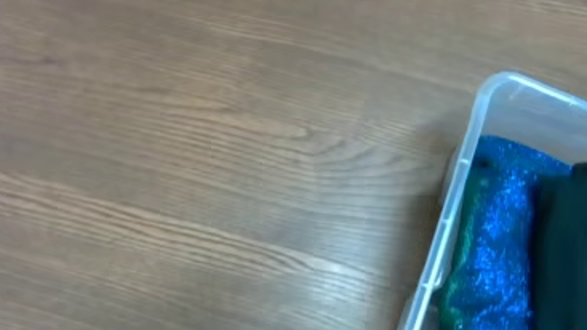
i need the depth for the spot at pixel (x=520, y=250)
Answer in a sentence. The spot at pixel (x=520, y=250) has a depth from the camera of 37 centimeters.
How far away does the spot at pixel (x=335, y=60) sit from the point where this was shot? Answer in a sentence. The photo places the spot at pixel (x=335, y=60) at a depth of 56 centimeters.
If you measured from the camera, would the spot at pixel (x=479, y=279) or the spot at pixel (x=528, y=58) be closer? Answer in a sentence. In the depth comparison of the spot at pixel (x=479, y=279) and the spot at pixel (x=528, y=58), the closer one is the spot at pixel (x=479, y=279).
